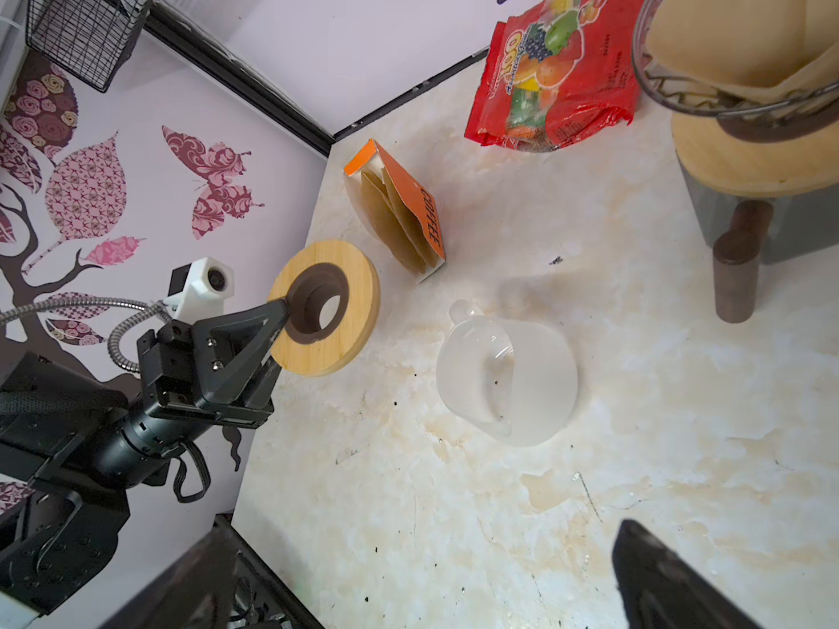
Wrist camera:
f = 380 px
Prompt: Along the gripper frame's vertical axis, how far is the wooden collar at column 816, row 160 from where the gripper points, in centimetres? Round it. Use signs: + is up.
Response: 7

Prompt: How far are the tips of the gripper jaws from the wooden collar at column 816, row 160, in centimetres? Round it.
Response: 22

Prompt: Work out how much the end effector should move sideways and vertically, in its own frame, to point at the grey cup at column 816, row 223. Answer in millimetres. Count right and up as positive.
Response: 223, 38

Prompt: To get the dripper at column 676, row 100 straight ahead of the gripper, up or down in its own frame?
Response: up

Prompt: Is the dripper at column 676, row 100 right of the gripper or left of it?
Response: right

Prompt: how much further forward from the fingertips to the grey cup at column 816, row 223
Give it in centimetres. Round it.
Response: 15

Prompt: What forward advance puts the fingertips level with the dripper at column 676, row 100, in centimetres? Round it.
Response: 12

